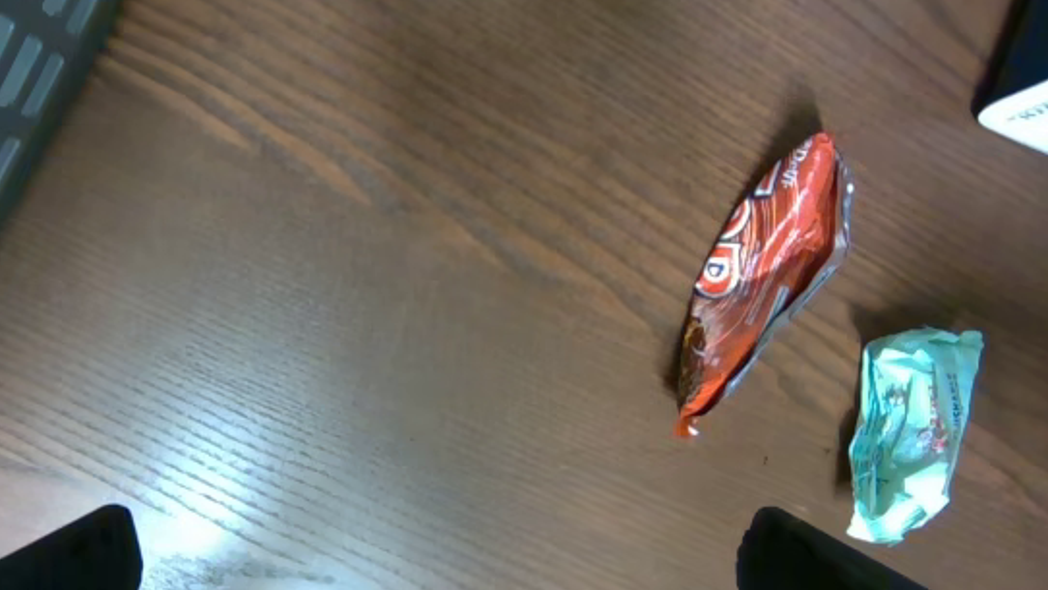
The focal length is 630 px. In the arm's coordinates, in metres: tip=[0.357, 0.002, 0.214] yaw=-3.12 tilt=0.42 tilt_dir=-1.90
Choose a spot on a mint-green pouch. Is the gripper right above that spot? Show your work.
Mint-green pouch: at (921, 364)
Where the gripper would land: (368, 358)
Offset right in the image ~ 0.273 m
Offset up in the image ~ 0.000 m
Image right, in the arm's axes = (cos(yaw), sin(yaw)) = (cos(-3.12), sin(-3.12)) = (-1.000, -0.022)
Image up, in the arm's axes = (-sin(yaw), cos(yaw)) = (0.022, -1.000)
Move = offset right * image right + offset up * image up = 0.273 * (-1.000, -0.022) + 0.000 * (0.022, -1.000) = (-0.273, -0.006) m
Goal = tip + move = (0.357, 0.002) + (-0.273, -0.006) = (0.084, -0.004) m
Distance to move = sqrt((-0.273)**2 + (-0.006)**2) = 0.273 m
Lined up (within 0.02 m)? 0.273 >= 0.02, so no
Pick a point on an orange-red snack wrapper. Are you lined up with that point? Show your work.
Orange-red snack wrapper: at (778, 252)
Where the gripper would land: (368, 358)
Offset right in the image ~ 0.203 m
Offset up in the image ~ 0.056 m
Image right, in the arm's axes = (cos(yaw), sin(yaw)) = (cos(-3.12), sin(-3.12)) = (-1.000, -0.022)
Image up, in the arm's axes = (-sin(yaw), cos(yaw)) = (0.022, -1.000)
Move = offset right * image right + offset up * image up = 0.203 * (-1.000, -0.022) + 0.056 * (0.022, -1.000) = (-0.202, -0.060) m
Goal = tip + move = (0.357, 0.002) + (-0.202, -0.060) = (0.155, -0.058) m
Distance to move = sqrt((-0.202)**2 + (-0.060)**2) = 0.211 m
Lined up (within 0.02 m)? 0.211 >= 0.02, so no
